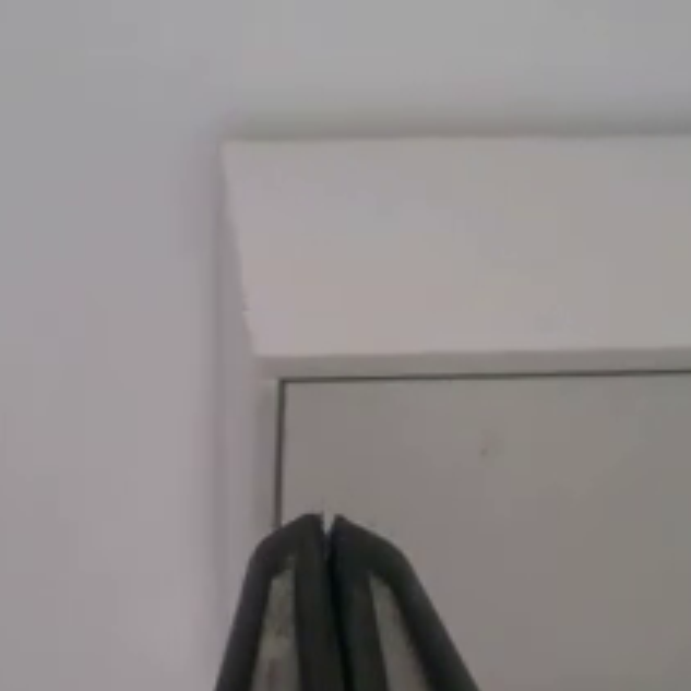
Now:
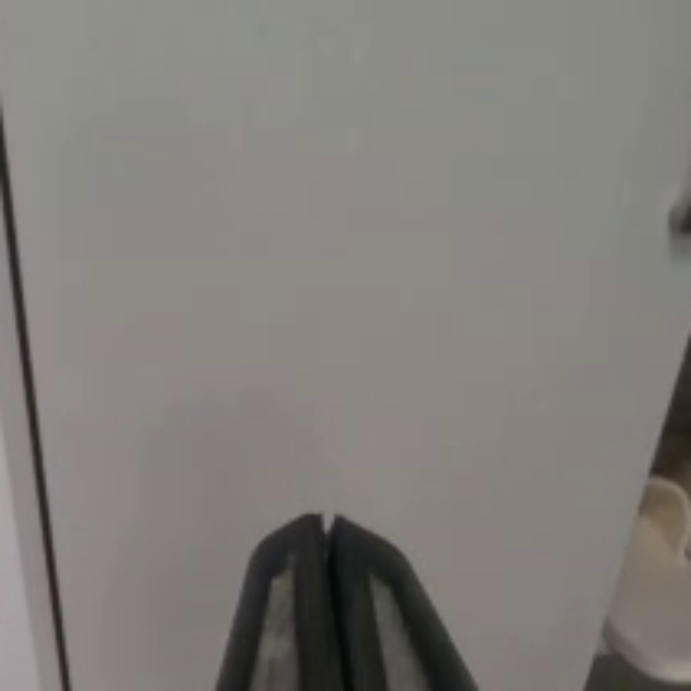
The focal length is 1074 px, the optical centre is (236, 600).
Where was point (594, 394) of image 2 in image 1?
out of view
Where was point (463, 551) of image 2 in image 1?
out of view
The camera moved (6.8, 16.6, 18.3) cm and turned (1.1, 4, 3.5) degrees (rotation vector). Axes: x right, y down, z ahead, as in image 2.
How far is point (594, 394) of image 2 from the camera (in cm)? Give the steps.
In image 1: out of view, so can't triangulate
Depth by eye ≈ 44.9 cm
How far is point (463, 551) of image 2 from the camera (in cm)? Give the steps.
In image 1: out of view, so can't triangulate
Depth by eye ≈ 48.9 cm
